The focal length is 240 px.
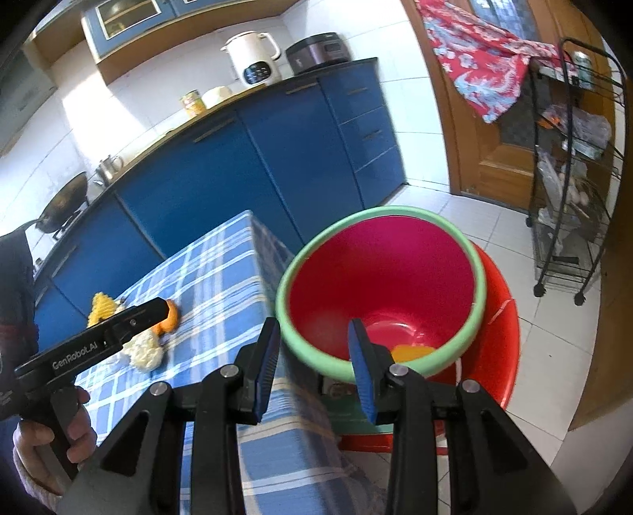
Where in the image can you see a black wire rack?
[570,206]

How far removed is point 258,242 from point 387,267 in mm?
222

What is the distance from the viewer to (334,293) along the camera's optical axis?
1.303 feet

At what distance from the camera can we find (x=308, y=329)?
0.320m

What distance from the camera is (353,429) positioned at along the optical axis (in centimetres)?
35.2

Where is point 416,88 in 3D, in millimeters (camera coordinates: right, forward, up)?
(481, 860, 820)

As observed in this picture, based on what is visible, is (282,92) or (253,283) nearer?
(253,283)

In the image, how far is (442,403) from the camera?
0.206 feet

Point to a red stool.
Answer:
(503, 329)

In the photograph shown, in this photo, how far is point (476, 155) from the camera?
87.6 centimetres

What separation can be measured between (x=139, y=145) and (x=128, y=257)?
2.152 feet

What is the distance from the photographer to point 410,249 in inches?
13.77

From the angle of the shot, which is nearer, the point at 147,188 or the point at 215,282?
the point at 215,282

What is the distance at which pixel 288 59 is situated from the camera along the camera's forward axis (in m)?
0.945

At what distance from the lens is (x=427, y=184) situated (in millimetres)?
1229

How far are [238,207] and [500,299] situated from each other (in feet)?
2.580

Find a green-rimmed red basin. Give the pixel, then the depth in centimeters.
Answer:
(396, 273), 39.4 centimeters

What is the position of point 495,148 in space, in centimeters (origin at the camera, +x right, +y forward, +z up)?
(80.5, 77.1, 50.8)

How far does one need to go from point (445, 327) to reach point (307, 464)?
331mm

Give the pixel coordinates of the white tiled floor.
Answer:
(550,337)

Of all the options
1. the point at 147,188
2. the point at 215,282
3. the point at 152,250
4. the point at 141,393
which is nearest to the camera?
the point at 141,393
